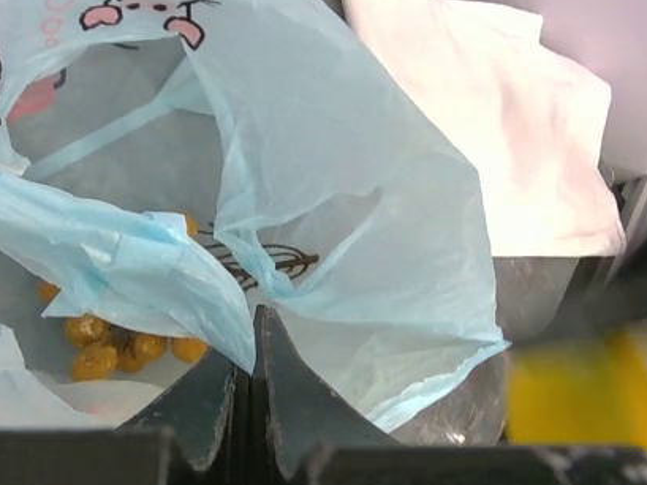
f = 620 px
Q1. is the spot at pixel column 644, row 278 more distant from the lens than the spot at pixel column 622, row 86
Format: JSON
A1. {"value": false}

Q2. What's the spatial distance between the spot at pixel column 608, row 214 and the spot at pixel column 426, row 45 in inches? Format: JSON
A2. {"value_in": 10.3}

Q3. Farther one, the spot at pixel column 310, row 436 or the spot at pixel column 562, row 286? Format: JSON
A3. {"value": "spot at pixel column 562, row 286"}

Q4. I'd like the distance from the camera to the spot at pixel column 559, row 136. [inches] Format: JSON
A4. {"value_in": 24.9}

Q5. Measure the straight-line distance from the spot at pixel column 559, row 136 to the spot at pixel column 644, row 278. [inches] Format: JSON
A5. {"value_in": 19.4}

